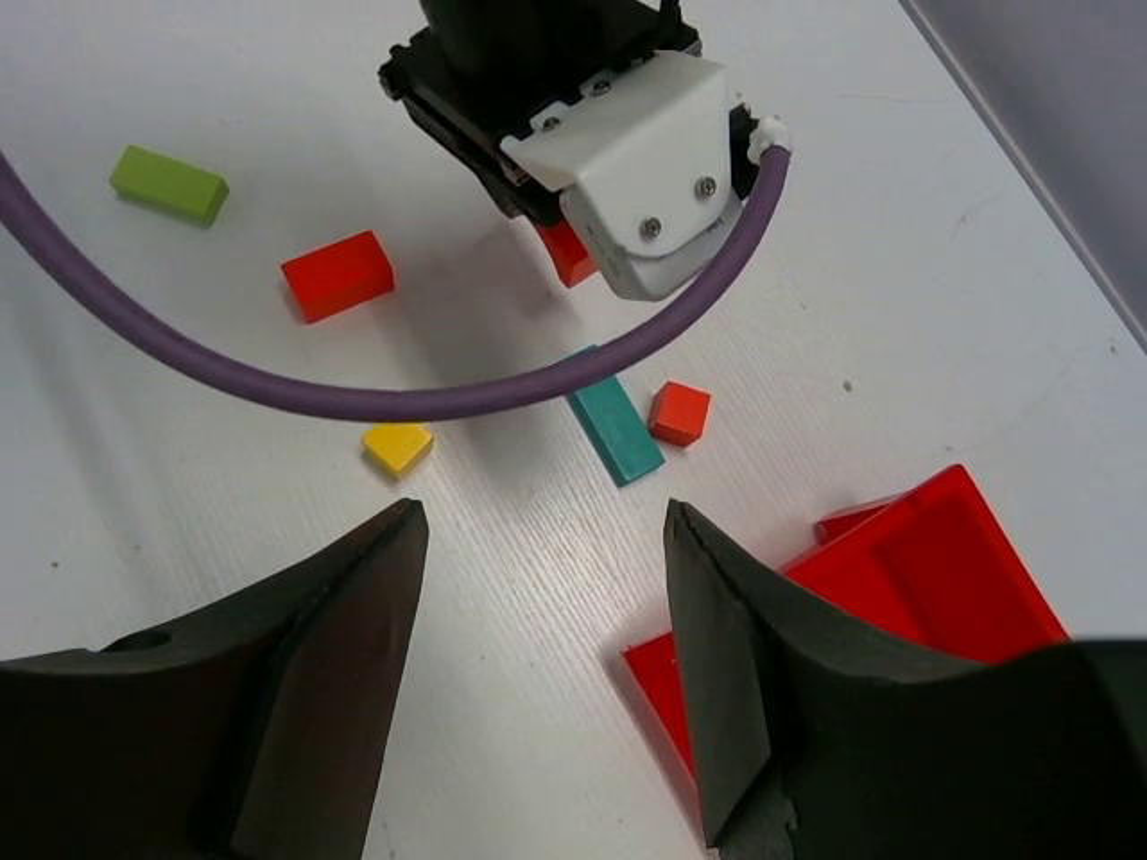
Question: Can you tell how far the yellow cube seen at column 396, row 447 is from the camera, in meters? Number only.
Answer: 0.337

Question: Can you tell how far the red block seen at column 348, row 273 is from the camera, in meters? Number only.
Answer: 0.355

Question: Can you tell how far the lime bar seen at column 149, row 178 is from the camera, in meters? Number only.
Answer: 0.361

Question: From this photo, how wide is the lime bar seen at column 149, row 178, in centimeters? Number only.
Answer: 2.6

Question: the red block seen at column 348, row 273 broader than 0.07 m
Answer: No

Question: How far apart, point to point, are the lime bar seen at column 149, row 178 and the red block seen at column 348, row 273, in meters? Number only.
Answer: 0.118

